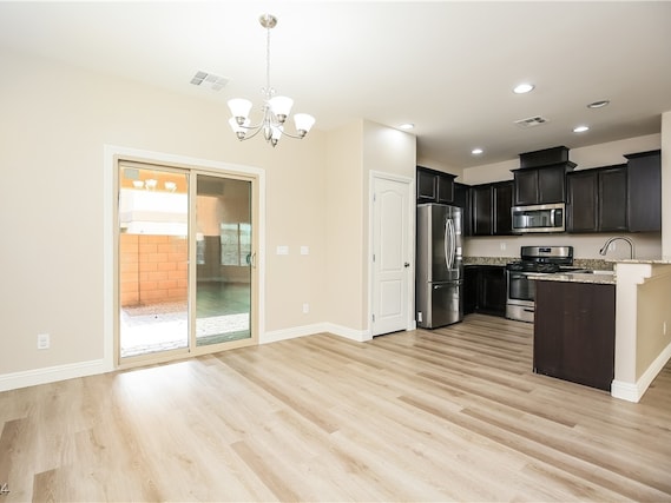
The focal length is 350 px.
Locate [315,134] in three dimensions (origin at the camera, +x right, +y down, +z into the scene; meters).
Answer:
(-0.29, -1.65, 4.94)

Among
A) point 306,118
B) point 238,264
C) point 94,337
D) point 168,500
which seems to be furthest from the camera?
point 238,264

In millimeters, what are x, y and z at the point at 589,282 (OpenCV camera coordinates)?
(2156, 261, 3099)

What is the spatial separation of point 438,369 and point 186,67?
375 centimetres

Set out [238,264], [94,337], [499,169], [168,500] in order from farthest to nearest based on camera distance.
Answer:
[499,169], [238,264], [94,337], [168,500]

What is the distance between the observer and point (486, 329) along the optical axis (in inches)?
209

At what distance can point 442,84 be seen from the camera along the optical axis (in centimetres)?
361

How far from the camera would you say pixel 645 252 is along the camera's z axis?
215 inches

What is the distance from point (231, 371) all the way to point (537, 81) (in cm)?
416

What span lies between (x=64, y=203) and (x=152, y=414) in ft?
6.78

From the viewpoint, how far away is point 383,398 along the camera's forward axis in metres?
2.83

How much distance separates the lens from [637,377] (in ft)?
9.57

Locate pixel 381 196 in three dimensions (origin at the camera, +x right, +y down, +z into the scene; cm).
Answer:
(62, -76, 484)

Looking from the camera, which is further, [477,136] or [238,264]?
[477,136]

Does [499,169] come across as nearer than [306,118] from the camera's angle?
No

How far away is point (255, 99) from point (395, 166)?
2130 millimetres

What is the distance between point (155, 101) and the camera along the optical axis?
11.7ft

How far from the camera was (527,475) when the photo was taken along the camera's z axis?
6.25 ft

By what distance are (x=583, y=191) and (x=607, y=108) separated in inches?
64.3

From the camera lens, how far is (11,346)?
2.85 metres

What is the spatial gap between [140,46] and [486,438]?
3900 millimetres

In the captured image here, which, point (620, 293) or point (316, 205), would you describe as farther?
point (316, 205)

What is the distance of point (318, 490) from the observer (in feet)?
5.73
